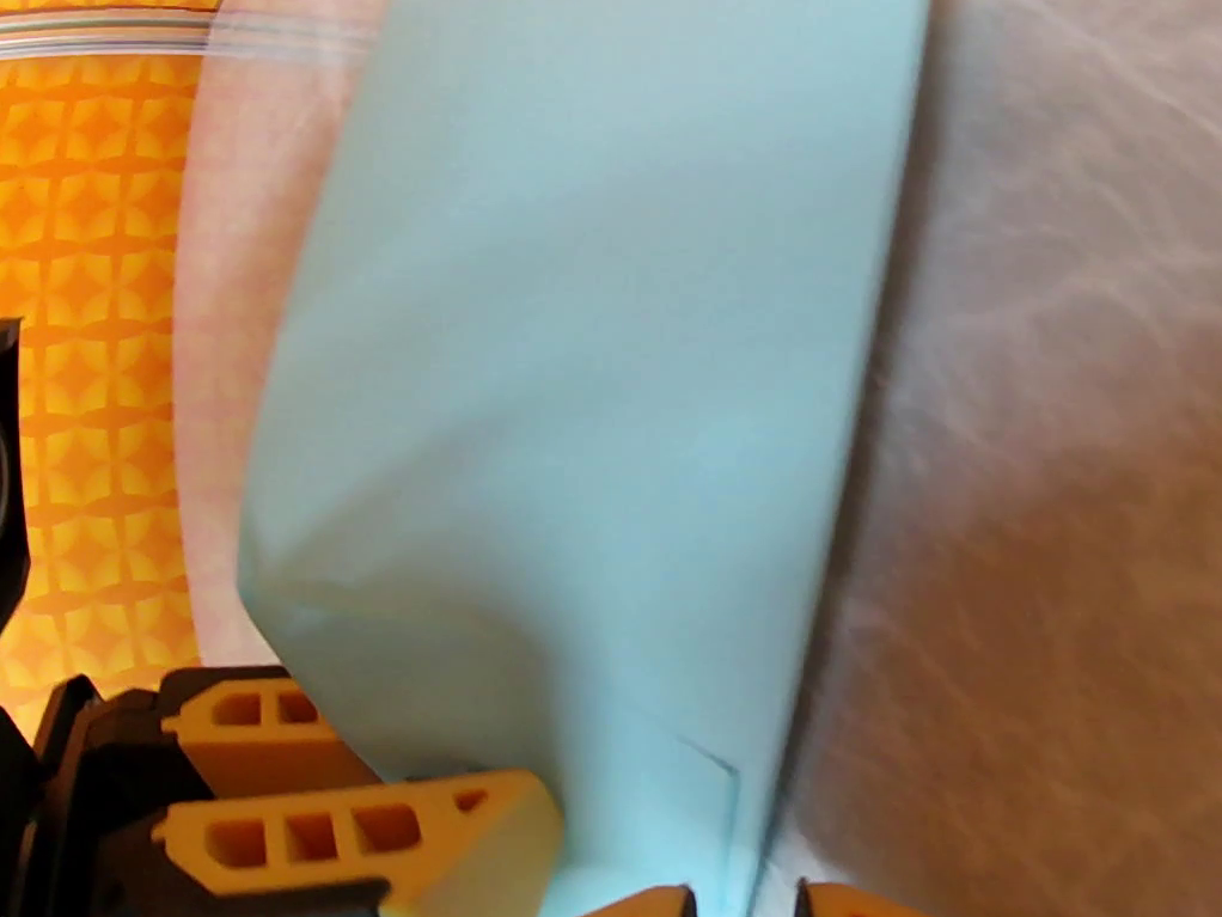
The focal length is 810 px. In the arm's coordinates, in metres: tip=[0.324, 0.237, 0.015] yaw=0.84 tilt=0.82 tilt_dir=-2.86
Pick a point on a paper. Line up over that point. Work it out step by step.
Paper: pixel (555, 428)
Going straight down, the gripper lands at: (806, 849)
Gap right in the picture: about -0.039 m
Gap up in the picture: about 0.056 m
Picture right, in the arm's axes = (cos(yaw), sin(yaw)) = (cos(0.84), sin(0.84)) = (0.667, 0.745)
Picture up, in the arm's axes = (-sin(yaw), cos(yaw)) = (-0.745, 0.667)
Move = gap right * picture right + gap up * picture up = -0.039 * (0.667, 0.745) + 0.056 * (-0.745, 0.667) = (-0.068, 0.008) m
Target = tip + move = (0.324, 0.237) + (-0.068, 0.008) = (0.256, 0.245) m
Length of the move = sqrt((-0.068)^2 + 0.008^2) = 0.068 m
Lined up to begin with (within 0.02 m)? 0.068 >= 0.02, so no
